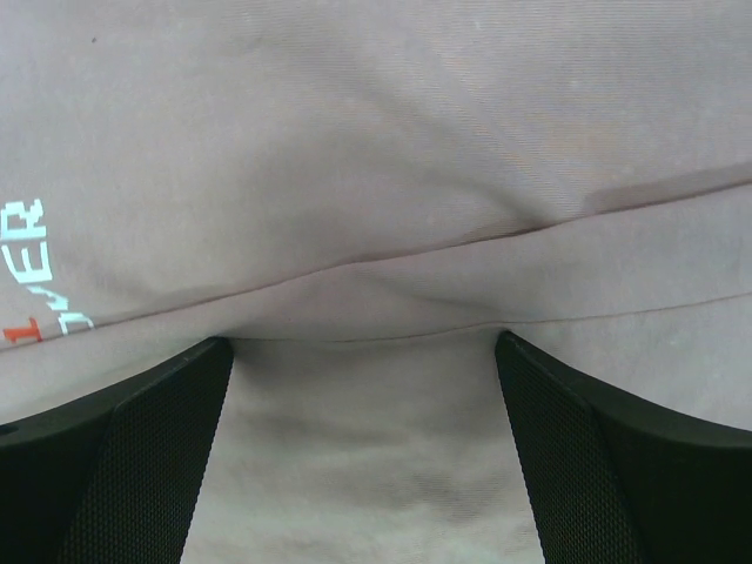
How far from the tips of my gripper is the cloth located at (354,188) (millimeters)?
50 millimeters.
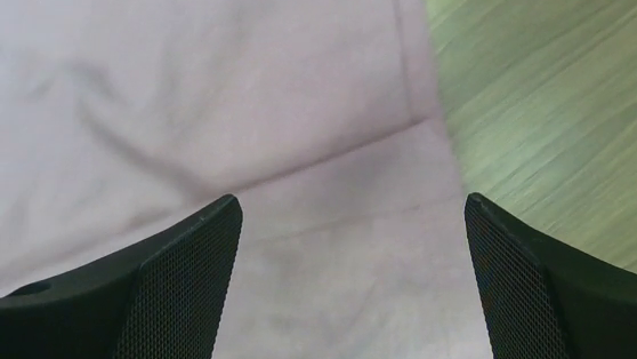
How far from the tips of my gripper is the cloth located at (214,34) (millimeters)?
127 millimeters.
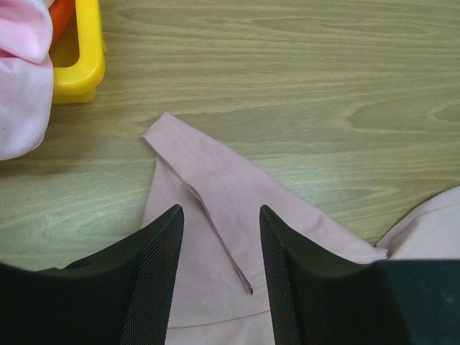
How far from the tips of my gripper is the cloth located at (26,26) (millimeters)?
130 millimeters.
